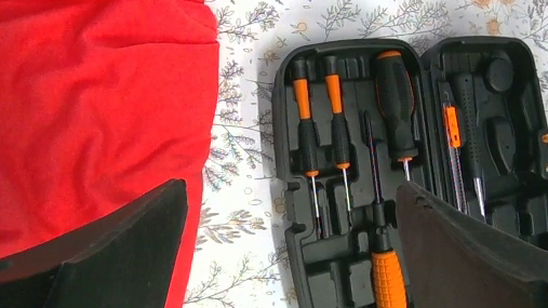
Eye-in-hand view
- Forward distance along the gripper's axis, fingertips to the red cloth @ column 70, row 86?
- The approach-axis offset between the TCP and the red cloth @ column 70, row 86 is 0.110 metres.
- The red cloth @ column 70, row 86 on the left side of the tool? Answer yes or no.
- yes
